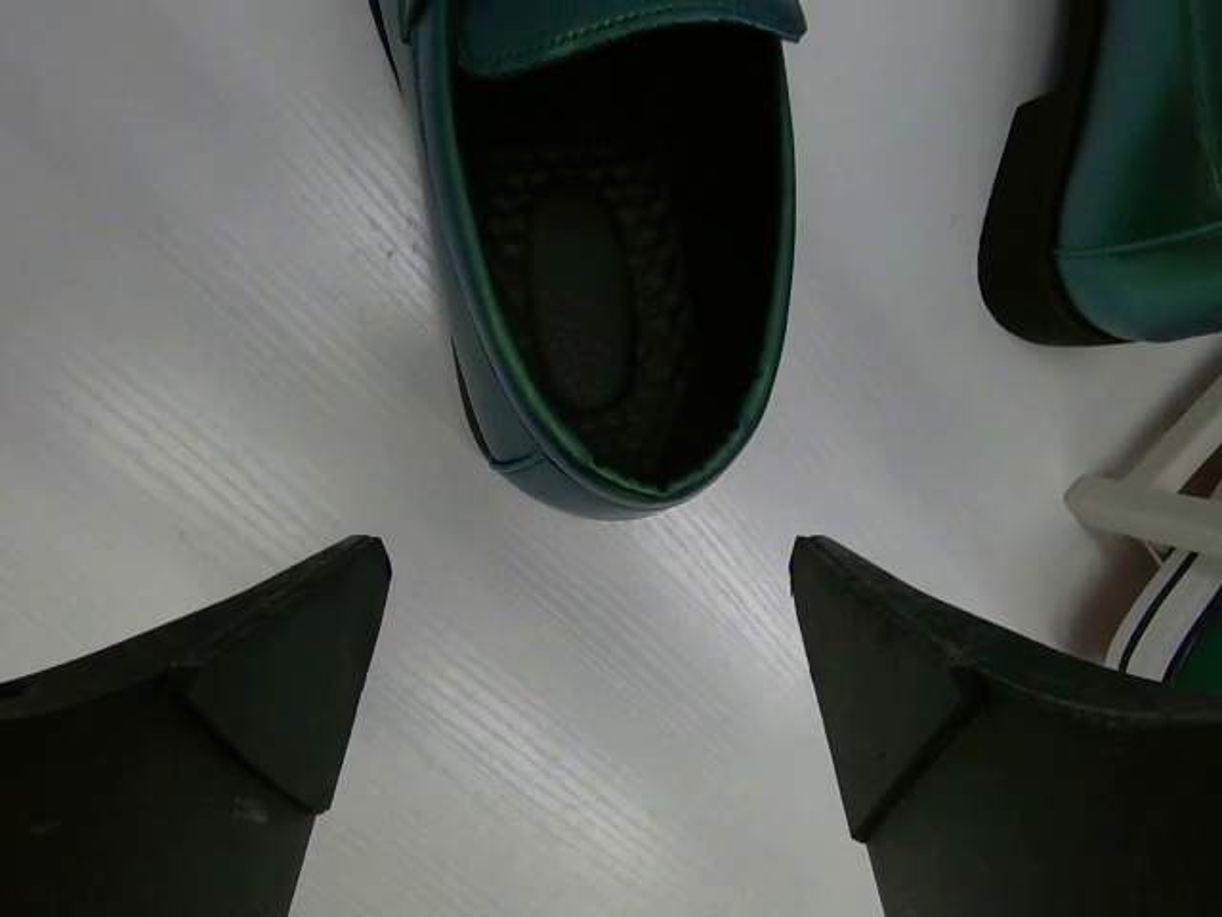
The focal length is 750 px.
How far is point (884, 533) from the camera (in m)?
0.30
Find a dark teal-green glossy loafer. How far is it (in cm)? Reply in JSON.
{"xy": [608, 138], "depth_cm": 21.9}
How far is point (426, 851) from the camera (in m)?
0.27
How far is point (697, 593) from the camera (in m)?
0.28
